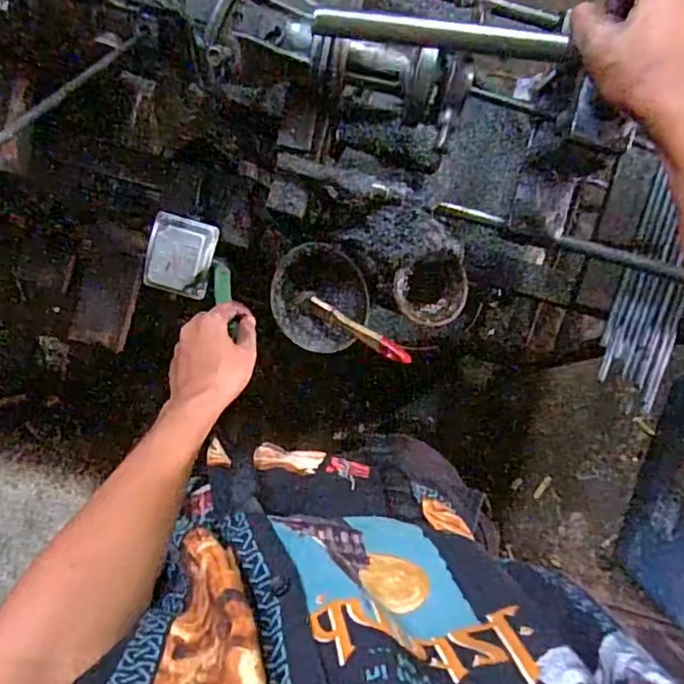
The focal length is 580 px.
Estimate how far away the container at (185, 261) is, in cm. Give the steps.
Edge pixels: (190, 218), (171, 293)
Physical size ≈ 8.8 cm
Size in pixels = √((190 − 171)² + (293 − 218)²) = 77 px
Distance from the camera = focal length × physical size ÷ size in pixels = 580 × 8.8 ÷ 77 = 66.3 cm
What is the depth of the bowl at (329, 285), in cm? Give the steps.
Edge pixels: (319, 242), (319, 353)
Physical size ≈ 13.3 cm
Size in pixels = 353 − 242 = 111 px
Distance from the camera = focal length × physical size ÷ size in pixels = 580 × 13.3 ÷ 111 = 69.5 cm
